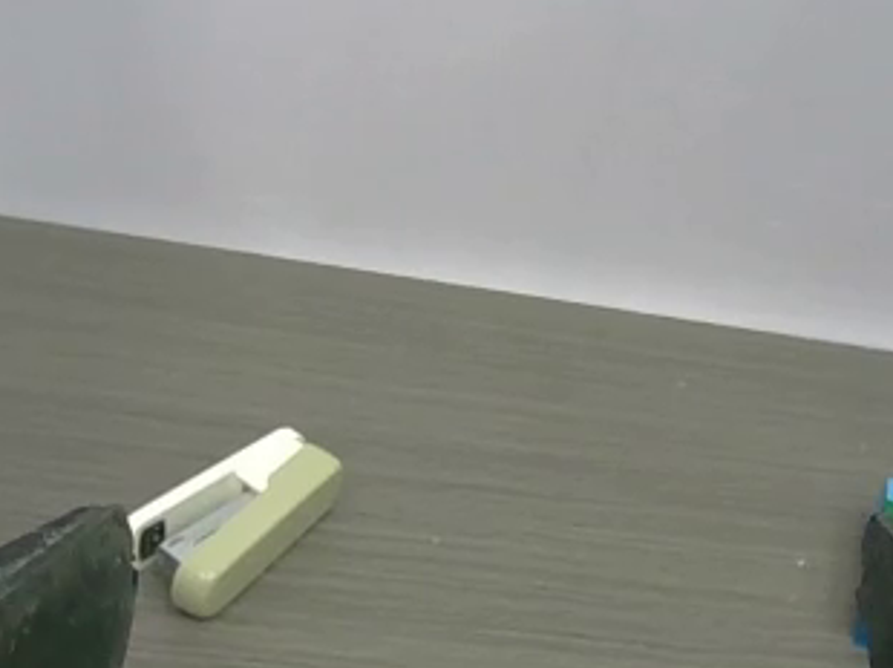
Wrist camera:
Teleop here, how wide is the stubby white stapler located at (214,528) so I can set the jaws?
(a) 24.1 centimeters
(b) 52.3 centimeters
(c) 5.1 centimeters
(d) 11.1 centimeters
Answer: c
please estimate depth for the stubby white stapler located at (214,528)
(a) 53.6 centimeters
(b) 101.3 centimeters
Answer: a
